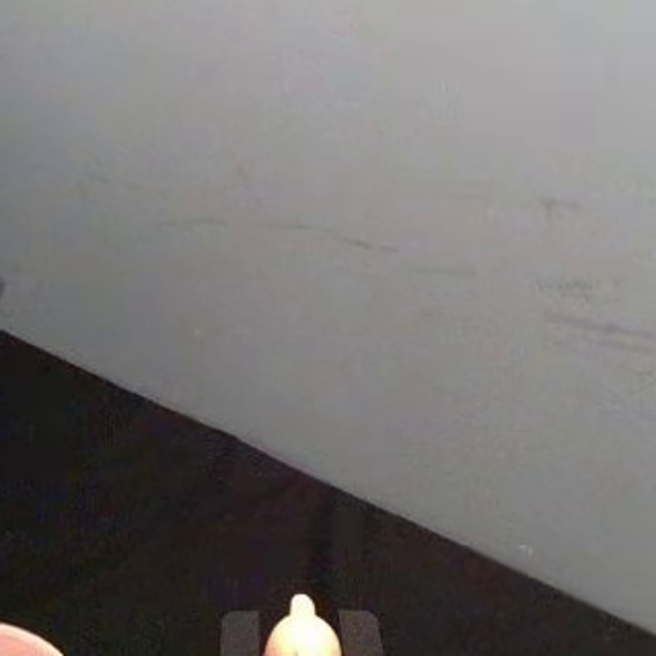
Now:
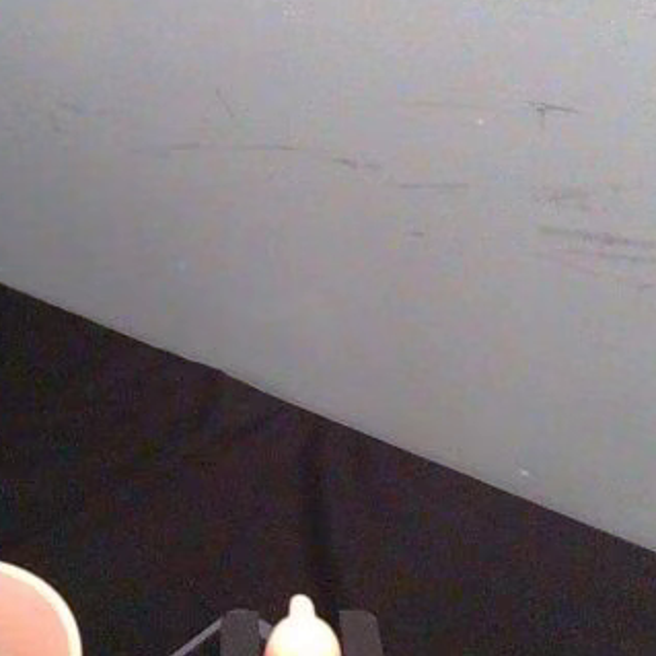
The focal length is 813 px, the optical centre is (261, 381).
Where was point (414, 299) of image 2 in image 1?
[424, 376]
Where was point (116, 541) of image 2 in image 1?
[126, 605]
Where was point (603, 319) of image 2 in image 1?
[606, 404]
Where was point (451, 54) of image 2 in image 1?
[462, 148]
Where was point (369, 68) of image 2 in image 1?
[384, 158]
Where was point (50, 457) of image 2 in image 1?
[66, 518]
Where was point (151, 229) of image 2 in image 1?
[172, 297]
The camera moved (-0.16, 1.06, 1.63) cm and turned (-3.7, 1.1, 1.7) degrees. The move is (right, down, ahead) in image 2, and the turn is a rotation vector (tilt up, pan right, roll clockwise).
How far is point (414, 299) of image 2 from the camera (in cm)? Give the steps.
Same point in image 1: (424, 376)
Lens distortion: small
Without the rotation = (424, 376) rotated by (3.7, -1.1, -1.7) degrees = (407, 319)
Parallax in y = 319 − 299 = 20 px
Pixels from centre = 319 − 381 = -62 px
Depth = (focal length × move down − pixels from centre × move ahead) ÷ parallax = (813 × 1.06 − (-62) × 1.63) ÷ 20 = (861.78 − (-101.06)) ÷ 20 = 962.84 ÷ 20 = 48.1 cm
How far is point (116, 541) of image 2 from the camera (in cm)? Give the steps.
Same point in image 1: (126, 605)
Lens distortion: small
Without the rotation = (126, 605) rotated by (3.7, -1.1, -1.7) degrees = (118, 554)
Parallax in y = 554 − 541 = 13 px
Pixels from centre = 554 − 381 = 173 px
Depth = (focal length × move down − pixels from centre × move ahead) ÷ parallax = (813 × 1.06 − 173 × 1.63) ÷ 13 = (861.78 − 281.99) ÷ 13 = 579.79 ÷ 13 = 44.6 cm
